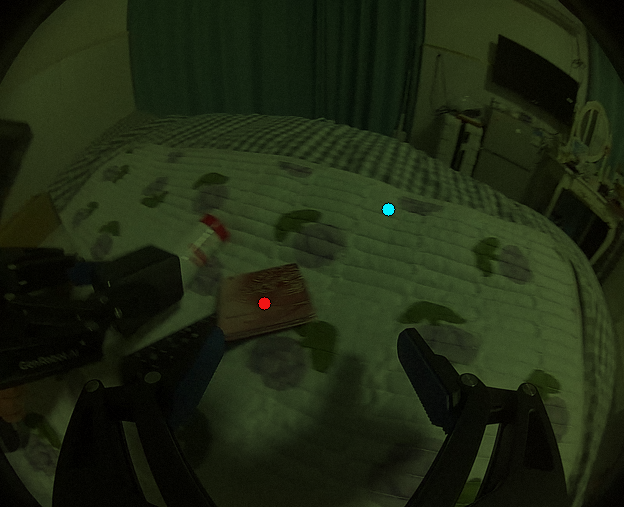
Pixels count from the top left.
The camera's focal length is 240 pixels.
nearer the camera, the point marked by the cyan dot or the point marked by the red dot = point marked by the red dot
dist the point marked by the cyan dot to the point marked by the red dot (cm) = 14.5
